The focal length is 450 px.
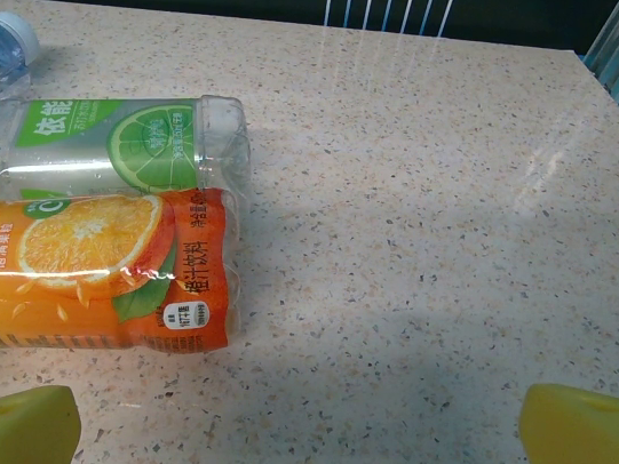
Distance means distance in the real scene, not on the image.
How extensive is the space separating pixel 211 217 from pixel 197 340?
1.69 inches

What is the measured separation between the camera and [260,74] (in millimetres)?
339

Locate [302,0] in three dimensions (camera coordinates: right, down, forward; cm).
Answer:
(-0.6, -20.9, 40.7)

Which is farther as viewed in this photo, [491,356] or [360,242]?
[360,242]

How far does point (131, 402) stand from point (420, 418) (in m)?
0.114

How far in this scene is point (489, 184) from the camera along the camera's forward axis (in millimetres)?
283

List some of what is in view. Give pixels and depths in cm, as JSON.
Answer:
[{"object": "green lime bottle", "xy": [119, 148], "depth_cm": 18.3}, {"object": "orange juice bottle", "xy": [73, 273], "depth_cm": 13.9}]

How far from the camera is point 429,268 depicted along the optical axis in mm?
231

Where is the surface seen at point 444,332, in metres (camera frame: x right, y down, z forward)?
(0.062, 0.046, 0.207)

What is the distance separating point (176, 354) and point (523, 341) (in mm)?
156

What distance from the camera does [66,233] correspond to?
143 millimetres

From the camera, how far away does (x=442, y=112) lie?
33.3cm

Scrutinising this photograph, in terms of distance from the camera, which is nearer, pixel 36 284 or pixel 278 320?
pixel 36 284

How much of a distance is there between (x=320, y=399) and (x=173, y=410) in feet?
0.190

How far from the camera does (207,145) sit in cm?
19.0

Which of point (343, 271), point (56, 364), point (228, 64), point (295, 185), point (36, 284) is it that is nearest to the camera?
point (36, 284)

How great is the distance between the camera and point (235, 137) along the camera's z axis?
0.197m

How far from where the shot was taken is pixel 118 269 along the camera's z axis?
0.462 ft
